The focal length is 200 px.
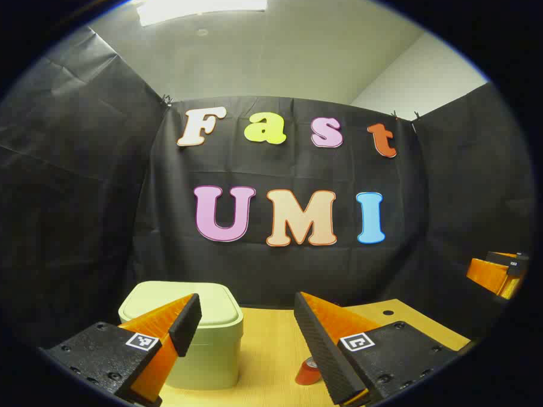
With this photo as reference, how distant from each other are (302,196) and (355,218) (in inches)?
11.80

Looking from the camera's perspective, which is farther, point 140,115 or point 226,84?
point 226,84

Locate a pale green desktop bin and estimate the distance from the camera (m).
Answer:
(206, 339), 0.185 m

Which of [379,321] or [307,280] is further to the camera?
[307,280]

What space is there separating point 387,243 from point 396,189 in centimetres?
33.0

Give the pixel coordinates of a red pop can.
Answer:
[308,372]

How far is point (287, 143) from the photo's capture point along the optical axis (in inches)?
36.66

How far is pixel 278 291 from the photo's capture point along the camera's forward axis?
0.814 metres

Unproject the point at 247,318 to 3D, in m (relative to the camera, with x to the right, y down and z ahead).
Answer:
(-0.081, 0.508, 0.604)

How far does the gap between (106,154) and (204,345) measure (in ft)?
2.742

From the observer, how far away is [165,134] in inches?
34.84

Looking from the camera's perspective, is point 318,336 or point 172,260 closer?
point 318,336

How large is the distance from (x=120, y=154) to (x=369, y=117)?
1388 millimetres

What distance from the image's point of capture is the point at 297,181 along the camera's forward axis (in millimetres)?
903

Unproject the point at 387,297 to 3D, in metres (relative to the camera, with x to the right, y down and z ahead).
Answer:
(0.649, 0.560, 0.767)

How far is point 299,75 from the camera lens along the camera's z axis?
1.595m

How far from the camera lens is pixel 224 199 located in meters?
0.864

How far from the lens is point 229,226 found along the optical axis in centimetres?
84.8

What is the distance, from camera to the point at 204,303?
25.8 centimetres
